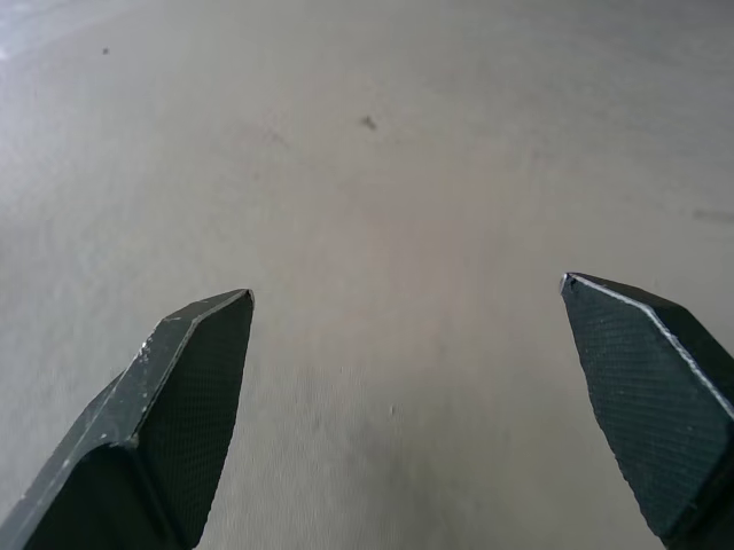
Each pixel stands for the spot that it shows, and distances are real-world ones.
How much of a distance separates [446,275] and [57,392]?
0.397 ft

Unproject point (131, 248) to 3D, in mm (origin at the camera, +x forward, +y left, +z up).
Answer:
(159, 83, 10)

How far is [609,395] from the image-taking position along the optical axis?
0.083m

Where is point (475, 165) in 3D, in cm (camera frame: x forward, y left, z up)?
(18.1, -4.3, 4.5)

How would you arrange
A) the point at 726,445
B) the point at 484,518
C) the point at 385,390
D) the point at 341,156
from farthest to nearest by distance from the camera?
the point at 341,156 → the point at 385,390 → the point at 484,518 → the point at 726,445

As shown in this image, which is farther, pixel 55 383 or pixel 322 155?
pixel 322 155

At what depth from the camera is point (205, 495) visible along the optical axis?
7.4 centimetres

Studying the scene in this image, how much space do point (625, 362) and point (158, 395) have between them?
0.245 feet

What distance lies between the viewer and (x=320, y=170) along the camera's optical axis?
181 mm

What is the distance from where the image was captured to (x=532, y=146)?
0.610 ft

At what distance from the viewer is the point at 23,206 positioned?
17.0 cm

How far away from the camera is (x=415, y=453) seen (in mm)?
115

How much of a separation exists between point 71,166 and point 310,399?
143 mm

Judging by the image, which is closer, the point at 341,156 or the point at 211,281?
the point at 211,281

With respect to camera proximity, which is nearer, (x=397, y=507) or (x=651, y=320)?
(x=651, y=320)

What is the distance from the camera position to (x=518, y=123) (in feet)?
0.640

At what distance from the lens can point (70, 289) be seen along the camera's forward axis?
0.148 meters

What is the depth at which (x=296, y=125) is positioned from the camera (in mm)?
198

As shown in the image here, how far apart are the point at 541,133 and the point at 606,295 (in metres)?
0.128

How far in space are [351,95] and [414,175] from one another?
6.0cm

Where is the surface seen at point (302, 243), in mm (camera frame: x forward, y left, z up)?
(160, 23, 12)

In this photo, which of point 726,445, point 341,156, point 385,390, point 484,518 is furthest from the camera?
point 341,156

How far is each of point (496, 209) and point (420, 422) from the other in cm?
8.5
